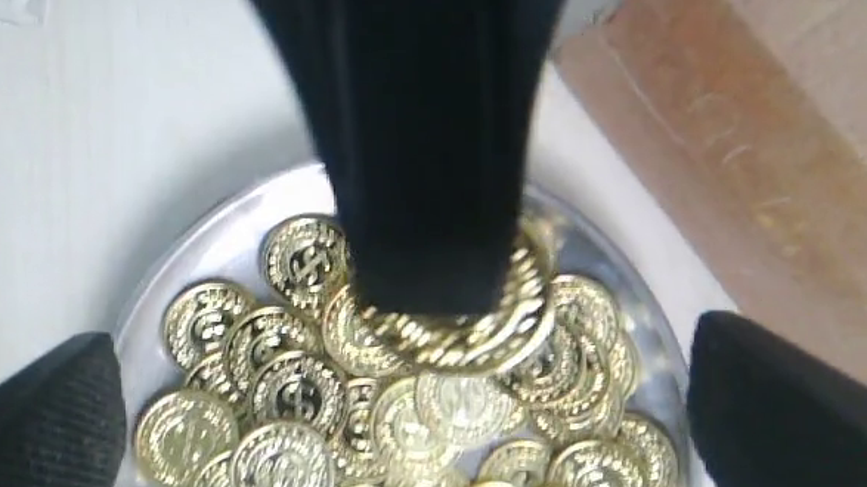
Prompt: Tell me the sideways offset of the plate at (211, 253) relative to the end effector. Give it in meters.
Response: Maybe 0.06 meters to the left.

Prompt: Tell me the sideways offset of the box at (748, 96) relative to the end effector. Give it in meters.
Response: Maybe 0.09 meters to the right.

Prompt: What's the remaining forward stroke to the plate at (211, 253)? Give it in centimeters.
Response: The plate at (211, 253) is 13 centimeters ahead.

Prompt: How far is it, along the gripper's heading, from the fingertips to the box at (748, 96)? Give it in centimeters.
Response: 9 centimeters in the pointing direction.

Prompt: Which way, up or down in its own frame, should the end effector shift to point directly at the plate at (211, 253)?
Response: The gripper should go down.

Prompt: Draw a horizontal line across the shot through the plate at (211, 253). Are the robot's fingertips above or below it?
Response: In the shot, the robot's fingertips are below the plate at (211, 253).

